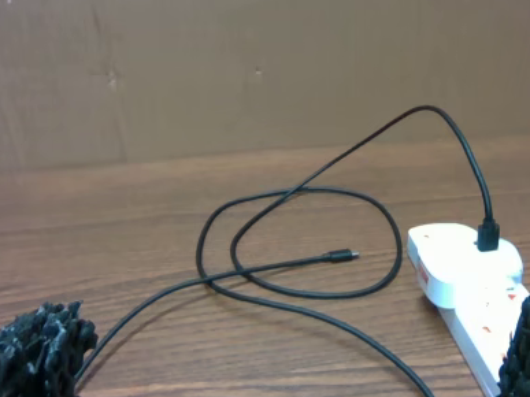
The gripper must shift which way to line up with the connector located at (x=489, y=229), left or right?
right
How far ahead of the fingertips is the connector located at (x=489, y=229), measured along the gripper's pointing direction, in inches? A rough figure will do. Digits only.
8
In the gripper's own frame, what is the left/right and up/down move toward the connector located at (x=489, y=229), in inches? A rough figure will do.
5 right, 4 down
